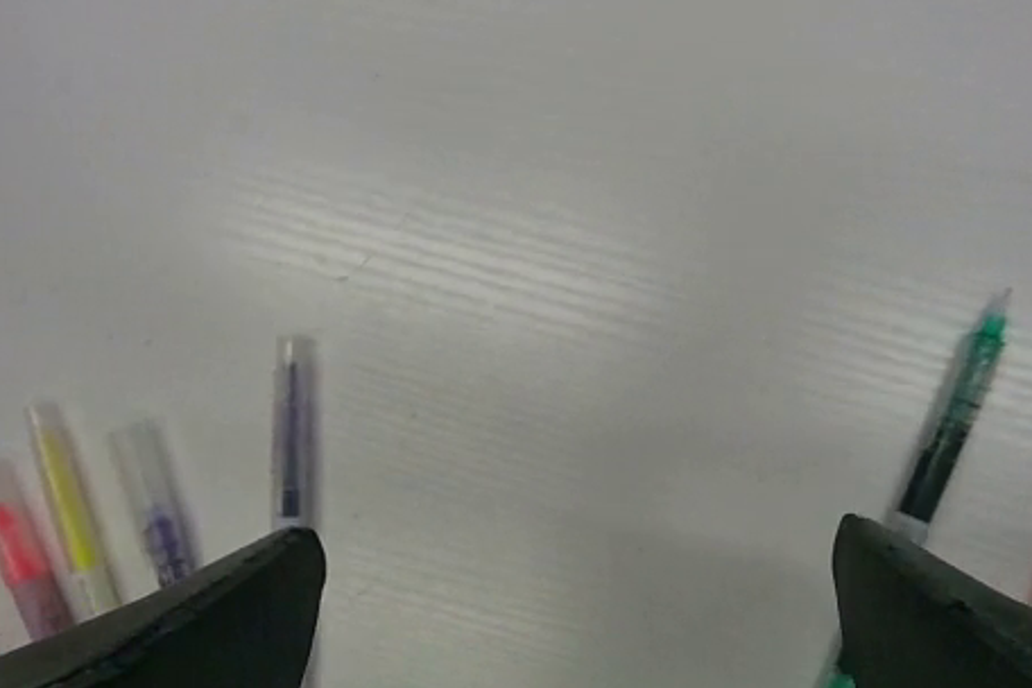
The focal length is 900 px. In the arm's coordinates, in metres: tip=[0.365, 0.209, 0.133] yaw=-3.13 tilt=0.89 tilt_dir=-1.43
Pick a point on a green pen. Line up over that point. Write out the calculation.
Green pen: at (935, 460)
Where the gripper would land: (647, 496)
Offset right in the image: about 0.077 m
Offset up in the image: about 0.009 m
Image right, in the arm's axes = (cos(yaw), sin(yaw)) = (cos(-3.13), sin(-3.13)) = (-1.000, -0.012)
Image up, in the arm's axes = (-sin(yaw), cos(yaw)) = (0.012, -1.000)
Move = offset right * image right + offset up * image up = 0.077 * (-1.000, -0.012) + 0.009 * (0.012, -1.000) = (-0.077, -0.010) m
New position = tip + move = (0.365, 0.209) + (-0.077, -0.010) = (0.288, 0.199) m
Distance to move = sqrt((-0.077)^2 + (-0.010)^2) = 0.078 m
Lined up already (within 0.02 m)? 0.078 >= 0.02, so no
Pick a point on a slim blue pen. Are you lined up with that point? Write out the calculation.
Slim blue pen: at (293, 453)
Where the gripper would land: (647, 496)
Offset right in the image: about -0.107 m
Offset up in the image: about 0.013 m
Image right, in the arm's axes = (cos(yaw), sin(yaw)) = (cos(-3.13), sin(-3.13)) = (-1.000, -0.012)
Image up, in the arm's axes = (-sin(yaw), cos(yaw)) = (0.012, -1.000)
Move = offset right * image right + offset up * image up = -0.107 * (-1.000, -0.012) + 0.013 * (0.012, -1.000) = (0.107, -0.012) m
New position = tip + move = (0.365, 0.209) + (0.107, -0.012) = (0.472, 0.197) m
Distance to move = sqrt(0.107^2 + (-0.012)^2) = 0.108 m
Lined up (within 0.02 m)? 0.108 >= 0.02, so no
